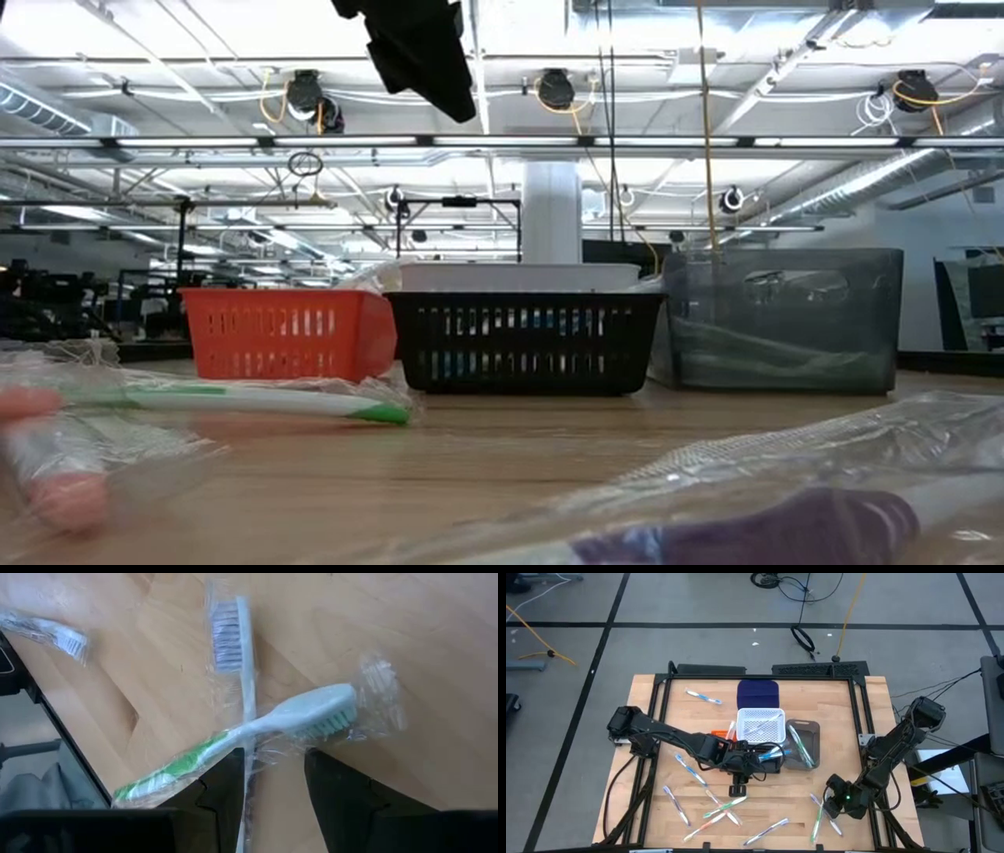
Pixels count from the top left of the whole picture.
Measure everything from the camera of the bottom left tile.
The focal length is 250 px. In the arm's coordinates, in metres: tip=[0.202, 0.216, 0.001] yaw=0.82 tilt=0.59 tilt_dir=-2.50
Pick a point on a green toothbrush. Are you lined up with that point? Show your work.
Green toothbrush: at (249, 732)
Spot straight below the gripper: (277, 754)
Error right in the image ≈ -0.011 m
Error up in the image ≈ 0.010 m
Image right, in the arm's axes = (cos(yaw), sin(yaw)) = (cos(0.82), sin(0.82)) = (0.682, 0.731)
Image up, in the arm's axes = (-sin(yaw), cos(yaw)) = (-0.731, 0.682)
Move = error right × image right + error up × image up = -0.011 × (0.682, 0.731) + 0.010 × (-0.731, 0.682) = (-0.015, -0.001) m
Target = tip + move = (0.202, 0.216) + (-0.015, -0.001) = (0.187, 0.215) m
Length of the move = √((-0.015)² + (-0.001)²) = 0.015 m
Lined up (within 0.02 m)? 0.015 < 0.02, so yes
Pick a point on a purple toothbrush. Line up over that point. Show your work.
Purple toothbrush: at (237, 660)
Spot straight below the gripper: (277, 754)
Error right in the image ≈ -0.020 m
Error up in the image ≈ 0.040 m
Image right, in the arm's axes = (cos(yaw), sin(yaw)) = (cos(0.82), sin(0.82)) = (0.682, 0.731)
Image up, in the arm's axes = (-sin(yaw), cos(yaw)) = (-0.731, 0.682)
Move = error right × image right + error up × image up = -0.020 × (0.682, 0.731) + 0.040 × (-0.731, 0.682) = (-0.043, 0.013) m
Target = tip + move = (0.202, 0.216) + (-0.043, 0.013) = (0.159, 0.229) m
Length of the move = √((-0.043)² + 0.013²) = 0.045 m
Lined up before the move (within 0.02 m)? 0.045 ≥ 0.02, so no
